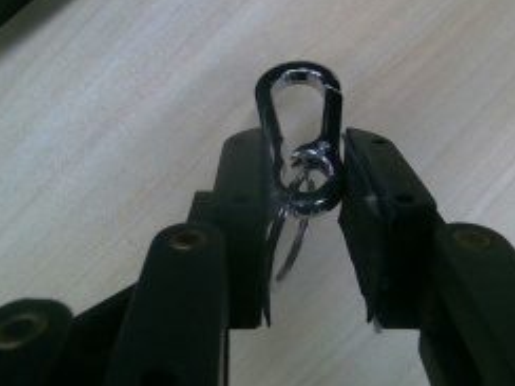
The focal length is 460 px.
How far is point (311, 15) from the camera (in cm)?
15.2
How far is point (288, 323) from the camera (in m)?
0.154
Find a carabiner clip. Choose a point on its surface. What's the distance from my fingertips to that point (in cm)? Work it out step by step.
Where the fingertips would meet: at (301, 169), depth ≈ 11.4 cm
Carabiner clip: at (315, 155), depth ≈ 10.1 cm
Ahead = object depth - fingertip depth = 10.1 - 11.4 = -1.3 cm
Right of the fingertips ≈ 0.2 cm
Down from the fingertips ≈ -0.4 cm
Straight-line distance = √(ahead² + right² + down²) = √((-1.3)² + 0.2² + (-0.4)²) = 1.4 cm
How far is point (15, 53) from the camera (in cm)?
13.9
